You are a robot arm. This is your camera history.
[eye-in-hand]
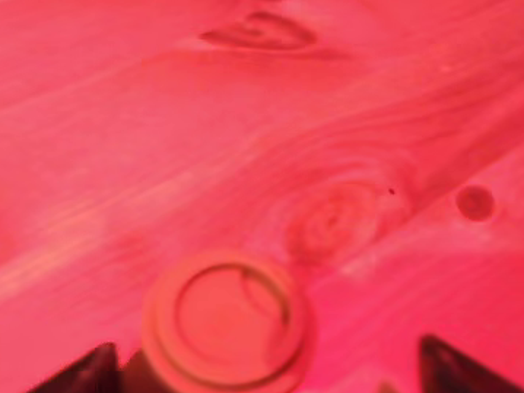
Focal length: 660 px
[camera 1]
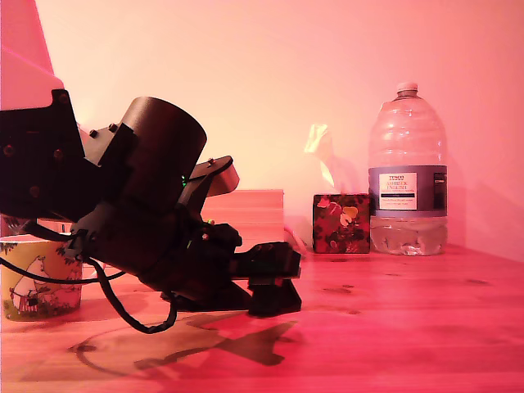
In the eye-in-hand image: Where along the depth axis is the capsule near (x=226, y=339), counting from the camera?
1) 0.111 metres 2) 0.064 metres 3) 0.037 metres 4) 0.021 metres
1
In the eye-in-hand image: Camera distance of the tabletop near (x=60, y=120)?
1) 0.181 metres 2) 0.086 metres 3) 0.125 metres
1
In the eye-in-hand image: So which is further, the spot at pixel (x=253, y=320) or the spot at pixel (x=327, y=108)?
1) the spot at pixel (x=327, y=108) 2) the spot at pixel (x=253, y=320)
1
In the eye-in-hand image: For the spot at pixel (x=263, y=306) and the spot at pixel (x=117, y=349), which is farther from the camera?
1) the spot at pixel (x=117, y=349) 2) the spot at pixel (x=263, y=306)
1
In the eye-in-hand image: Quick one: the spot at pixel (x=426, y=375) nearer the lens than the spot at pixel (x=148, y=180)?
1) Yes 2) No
1
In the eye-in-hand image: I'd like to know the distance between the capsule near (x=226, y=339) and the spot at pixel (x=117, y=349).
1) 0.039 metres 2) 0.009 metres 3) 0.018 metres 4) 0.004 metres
1
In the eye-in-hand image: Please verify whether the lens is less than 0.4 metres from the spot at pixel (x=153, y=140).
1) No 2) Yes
2
